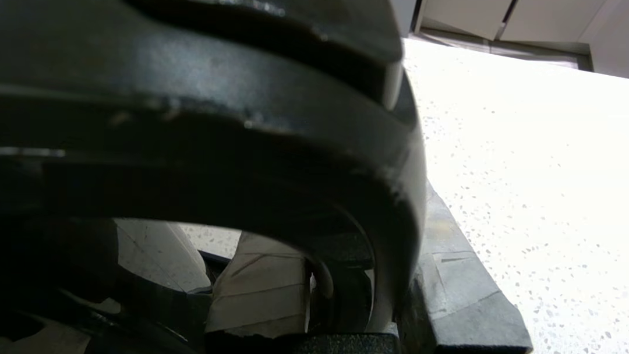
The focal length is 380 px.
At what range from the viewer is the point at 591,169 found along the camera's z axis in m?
0.287

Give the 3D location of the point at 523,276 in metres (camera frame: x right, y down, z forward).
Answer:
(0.143, 0.068, 0.256)

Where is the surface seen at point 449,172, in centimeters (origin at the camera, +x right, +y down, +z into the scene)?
(10.5, -0.4, 29.1)

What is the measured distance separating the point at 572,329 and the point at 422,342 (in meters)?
0.232

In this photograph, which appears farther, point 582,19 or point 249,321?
point 582,19

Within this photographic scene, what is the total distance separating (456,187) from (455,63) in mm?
134

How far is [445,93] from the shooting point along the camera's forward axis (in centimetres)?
32.9

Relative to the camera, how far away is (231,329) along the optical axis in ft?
0.230

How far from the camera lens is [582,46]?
147.0 centimetres

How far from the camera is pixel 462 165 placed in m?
0.292

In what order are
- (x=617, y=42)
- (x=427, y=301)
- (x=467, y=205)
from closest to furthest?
(x=427, y=301), (x=467, y=205), (x=617, y=42)

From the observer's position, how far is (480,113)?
0.317 m

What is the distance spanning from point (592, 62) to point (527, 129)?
1452 millimetres

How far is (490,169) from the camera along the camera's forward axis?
0.290 m

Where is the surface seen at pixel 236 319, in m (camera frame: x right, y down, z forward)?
(-0.015, 0.027, 0.072)

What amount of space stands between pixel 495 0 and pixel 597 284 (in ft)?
4.854

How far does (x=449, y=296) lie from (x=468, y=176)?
0.771ft

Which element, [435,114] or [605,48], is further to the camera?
[605,48]

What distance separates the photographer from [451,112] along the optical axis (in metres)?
0.318

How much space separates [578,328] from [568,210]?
0.269 feet

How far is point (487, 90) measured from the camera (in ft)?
1.088

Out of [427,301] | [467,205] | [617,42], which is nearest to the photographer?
[427,301]

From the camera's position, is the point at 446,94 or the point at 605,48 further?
the point at 605,48
